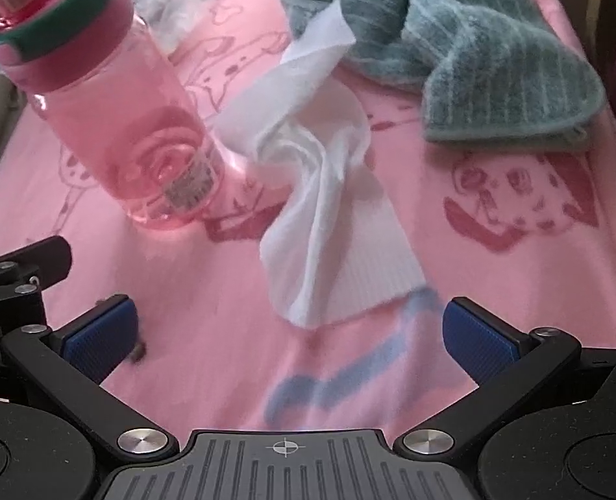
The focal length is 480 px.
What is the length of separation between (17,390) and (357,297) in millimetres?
176

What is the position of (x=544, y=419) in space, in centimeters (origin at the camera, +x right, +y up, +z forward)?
(3.6, -2.6, 6.4)

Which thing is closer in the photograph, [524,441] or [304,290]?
[524,441]

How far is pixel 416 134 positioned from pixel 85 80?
0.616ft

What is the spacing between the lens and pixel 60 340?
8.9cm

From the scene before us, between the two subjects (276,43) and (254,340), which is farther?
(276,43)

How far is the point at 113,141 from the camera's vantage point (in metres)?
0.224

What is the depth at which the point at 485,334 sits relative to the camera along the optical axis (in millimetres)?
107

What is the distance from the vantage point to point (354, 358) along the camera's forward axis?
224mm

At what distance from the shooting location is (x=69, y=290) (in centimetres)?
27.6

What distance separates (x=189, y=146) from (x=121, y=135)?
4.1cm

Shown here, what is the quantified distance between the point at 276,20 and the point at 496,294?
0.934ft

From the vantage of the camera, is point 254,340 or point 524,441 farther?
point 254,340

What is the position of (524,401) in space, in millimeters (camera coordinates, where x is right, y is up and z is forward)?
(36, -26, 72)

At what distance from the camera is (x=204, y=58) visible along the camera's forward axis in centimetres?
36.8

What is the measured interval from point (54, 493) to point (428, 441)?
0.050 meters

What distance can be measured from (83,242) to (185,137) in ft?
0.356

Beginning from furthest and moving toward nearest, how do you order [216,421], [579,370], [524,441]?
[216,421]
[579,370]
[524,441]

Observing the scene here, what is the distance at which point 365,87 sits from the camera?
0.306 metres

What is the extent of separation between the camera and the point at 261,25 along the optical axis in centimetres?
37.3

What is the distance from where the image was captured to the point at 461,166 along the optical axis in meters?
0.262

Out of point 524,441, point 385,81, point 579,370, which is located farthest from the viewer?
point 385,81

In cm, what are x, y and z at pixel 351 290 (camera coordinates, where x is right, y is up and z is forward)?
(2.1, -2.0, 23.7)
